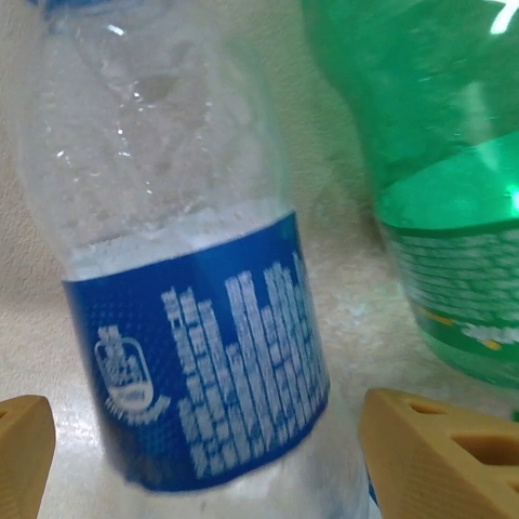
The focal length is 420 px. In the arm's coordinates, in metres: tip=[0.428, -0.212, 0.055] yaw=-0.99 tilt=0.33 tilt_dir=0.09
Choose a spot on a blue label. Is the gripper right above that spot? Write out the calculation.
Blue label: at (194, 368)
Spot straight below the gripper: (203, 410)
Error right in the image ≈ -0.005 m
Error up in the image ≈ 0.020 m
Image right, in the arm's axes = (cos(yaw), sin(yaw)) = (cos(-0.99), sin(-0.99)) = (0.549, -0.836)
Image up, in the arm's axes = (-sin(yaw), cos(yaw)) = (0.836, 0.549)
Move = error right × image right + error up × image up = -0.005 × (0.549, -0.836) + 0.020 × (0.836, 0.549) = (0.014, 0.015) m
New position = tip + move = (0.428, -0.212) + (0.014, 0.015) = (0.442, -0.197) m
Distance to move = √(0.014² + 0.015²) = 0.021 m
Lined up (within 0.02 m)? 0.021 ≥ 0.02, so no
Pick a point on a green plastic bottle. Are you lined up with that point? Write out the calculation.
Green plastic bottle: at (453, 162)
Spot straight below the gripper: (203, 410)
Error right in the image ≈ 0.050 m
Error up in the image ≈ 0.054 m
Image right, in the arm's axes = (cos(yaw), sin(yaw)) = (cos(-0.99), sin(-0.99)) = (0.549, -0.836)
Image up, in the arm's axes = (-sin(yaw), cos(yaw)) = (0.836, 0.549)
Move = error right × image right + error up × image up = 0.050 × (0.549, -0.836) + 0.054 × (0.836, 0.549) = (0.073, -0.012) m
New position = tip + move = (0.428, -0.212) + (0.073, -0.012) = (0.501, -0.224) m
Distance to move = √(0.073² + (-0.012)²) = 0.074 m
Lined up (within 0.02 m)? 0.074 ≥ 0.02, so no
